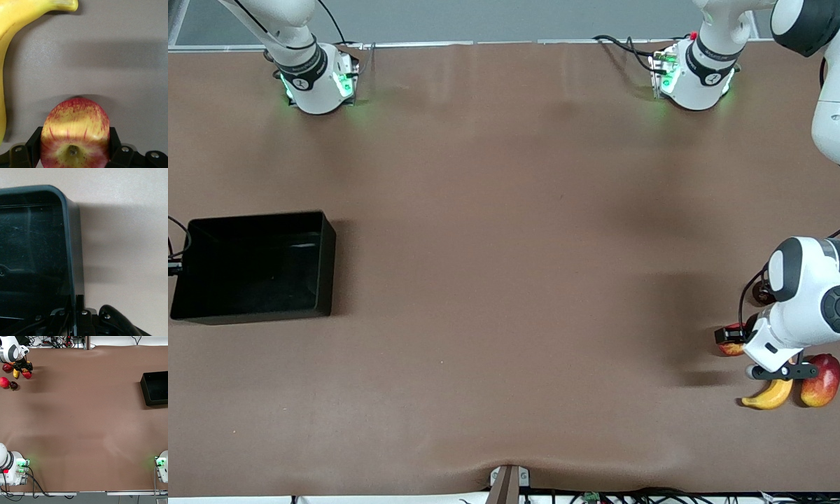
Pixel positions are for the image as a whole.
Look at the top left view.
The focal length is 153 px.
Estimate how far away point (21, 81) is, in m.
0.180
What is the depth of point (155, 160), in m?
0.099
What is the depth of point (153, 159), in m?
0.100
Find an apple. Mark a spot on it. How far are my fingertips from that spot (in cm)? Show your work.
Where the fingertips would meet: at (76, 139), depth ~ 16.4 cm
Apple: at (75, 139), depth ~ 12.2 cm
Ahead = object depth - fingertip depth = 12.2 - 16.4 = -4.2 cm
Right of the fingertips ~ 0.2 cm
Down from the fingertips ~ -1.6 cm
Total distance = sqrt(ahead**2 + right**2 + down**2) = sqrt((-4.2)**2 + 0.2**2 + (-1.6)**2) = 4.5 cm
